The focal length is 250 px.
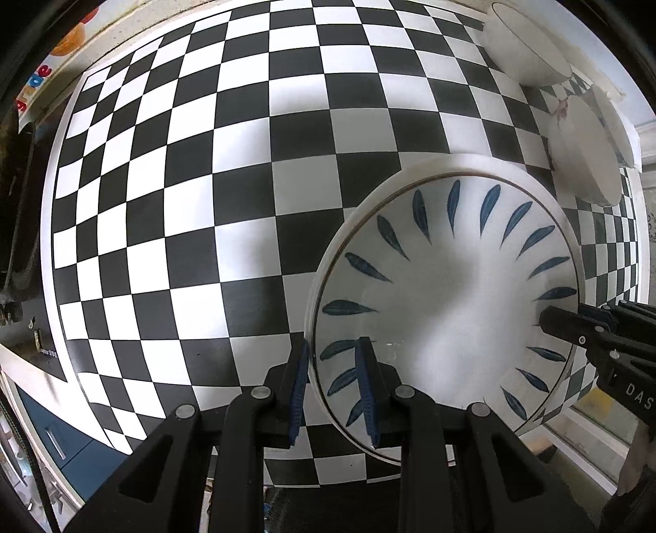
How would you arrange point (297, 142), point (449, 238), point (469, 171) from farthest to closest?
point (297, 142)
point (449, 238)
point (469, 171)

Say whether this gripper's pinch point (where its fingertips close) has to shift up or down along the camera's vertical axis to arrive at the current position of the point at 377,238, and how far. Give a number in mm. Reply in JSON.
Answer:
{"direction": "up", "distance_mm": 55}

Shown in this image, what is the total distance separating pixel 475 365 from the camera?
5.81 inches

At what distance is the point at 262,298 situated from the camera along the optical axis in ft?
0.53

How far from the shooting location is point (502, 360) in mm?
144

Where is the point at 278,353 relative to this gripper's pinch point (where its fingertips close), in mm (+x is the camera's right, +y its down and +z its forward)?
(-35, 17, 35)

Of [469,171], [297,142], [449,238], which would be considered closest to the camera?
[469,171]

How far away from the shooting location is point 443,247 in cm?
13.5

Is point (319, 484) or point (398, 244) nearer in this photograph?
point (398, 244)

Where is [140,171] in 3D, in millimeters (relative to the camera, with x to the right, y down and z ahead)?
(-158, -89, 152)

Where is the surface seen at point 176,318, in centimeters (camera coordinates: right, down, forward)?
(-11.5, 3.0, 16.2)

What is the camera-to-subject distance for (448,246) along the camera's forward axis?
0.14 m

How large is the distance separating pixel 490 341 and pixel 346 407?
10.9 centimetres

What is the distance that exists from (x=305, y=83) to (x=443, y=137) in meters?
0.11

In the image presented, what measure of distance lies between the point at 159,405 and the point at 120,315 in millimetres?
87

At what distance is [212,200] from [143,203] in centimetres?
6.7

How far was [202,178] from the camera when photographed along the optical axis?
0.508ft

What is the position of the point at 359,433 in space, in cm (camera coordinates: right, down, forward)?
(1.7, 9.1, 12.7)

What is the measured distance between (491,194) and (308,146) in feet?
0.40

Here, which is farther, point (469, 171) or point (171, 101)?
point (171, 101)

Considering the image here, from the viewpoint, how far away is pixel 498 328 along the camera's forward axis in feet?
0.47

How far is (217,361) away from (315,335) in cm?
9.4

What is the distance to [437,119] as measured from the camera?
6.11 inches

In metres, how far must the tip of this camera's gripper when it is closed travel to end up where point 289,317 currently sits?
0.04

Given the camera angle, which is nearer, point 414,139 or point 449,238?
point 449,238

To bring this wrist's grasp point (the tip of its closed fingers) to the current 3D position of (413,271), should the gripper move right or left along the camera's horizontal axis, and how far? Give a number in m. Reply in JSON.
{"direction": "right", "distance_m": 0.048}

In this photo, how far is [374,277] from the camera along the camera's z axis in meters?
0.13
